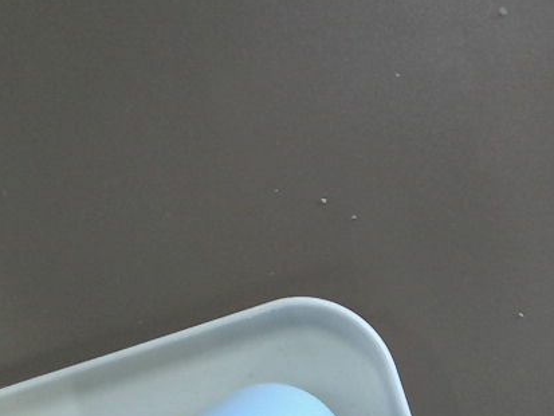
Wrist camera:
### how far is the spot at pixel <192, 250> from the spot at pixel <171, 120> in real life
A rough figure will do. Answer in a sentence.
The spot at pixel <171, 120> and the spot at pixel <192, 250> are 5 cm apart.

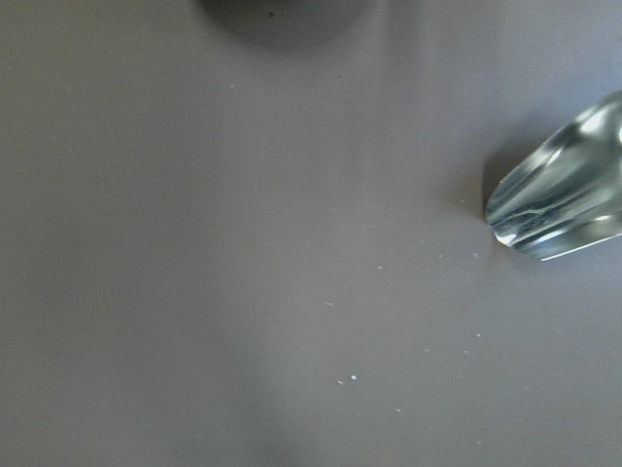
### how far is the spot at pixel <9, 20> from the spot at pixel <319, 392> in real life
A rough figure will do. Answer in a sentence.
The spot at pixel <319, 392> and the spot at pixel <9, 20> are 34 cm apart.

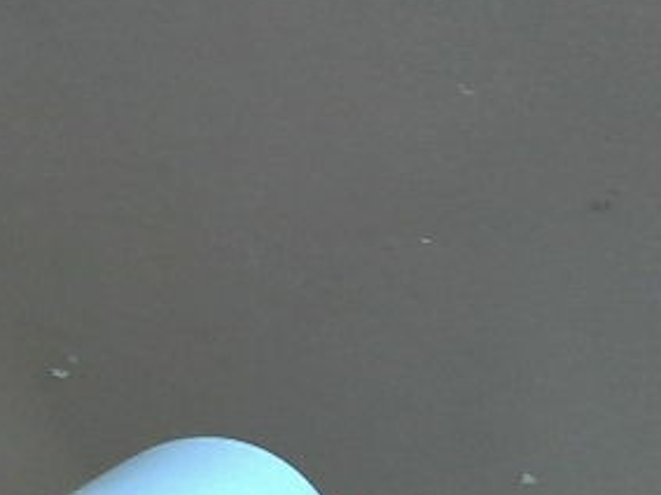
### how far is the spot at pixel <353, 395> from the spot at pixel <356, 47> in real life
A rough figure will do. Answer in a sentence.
The spot at pixel <356, 47> and the spot at pixel <353, 395> are 9 cm apart.

